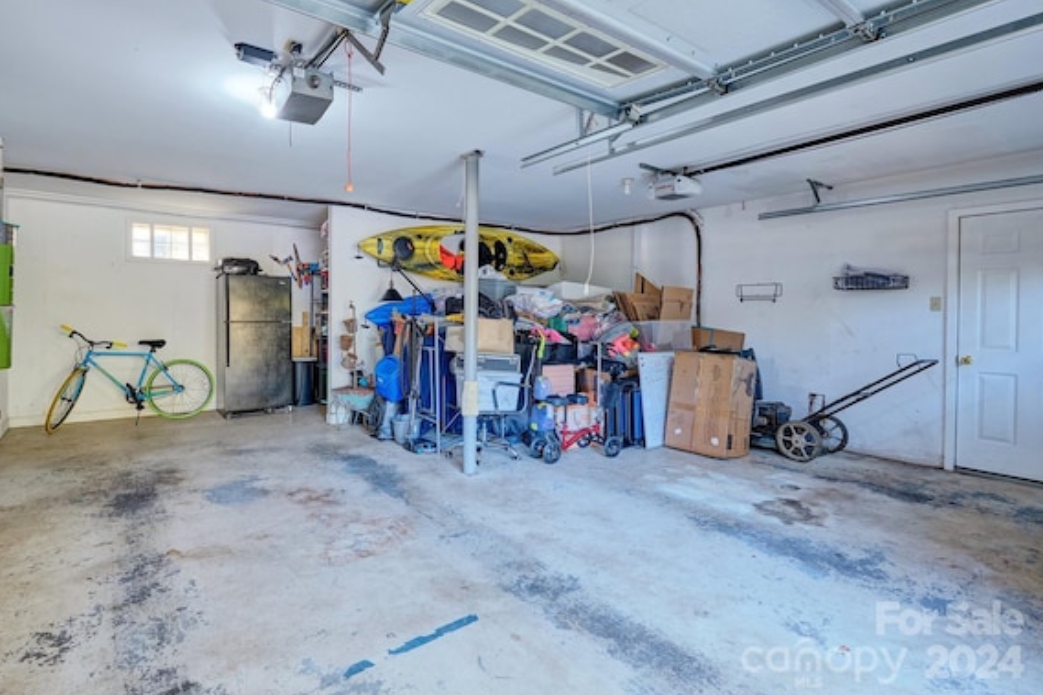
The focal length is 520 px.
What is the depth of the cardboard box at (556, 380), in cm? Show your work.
Edges: (541, 378), (576, 378)
True span ≈ 32.8 cm
Span in the image = 576 - 541 = 35 px
Distance = focal length × true span / span in the image = 520 × 32.8 / 35 = 487.3 cm
